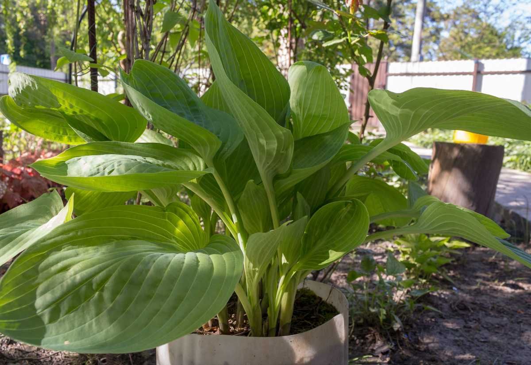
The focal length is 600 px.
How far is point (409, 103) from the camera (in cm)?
77.3
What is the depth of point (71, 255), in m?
0.72
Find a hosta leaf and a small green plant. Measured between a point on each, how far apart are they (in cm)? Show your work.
Hosta leaf: pixel (122, 167), depth ≈ 73.0 cm
Small green plant: pixel (384, 294), depth ≈ 137.3 cm
Gap in the image plane ≈ 52.7 cm
Depth gap = 137.3 − 73.0 = 64.3 cm
Total distance = √(gap in the image plane² + depth gap²) = √(52.7² + 64.3²) = 83.1 cm
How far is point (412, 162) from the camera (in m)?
1.00
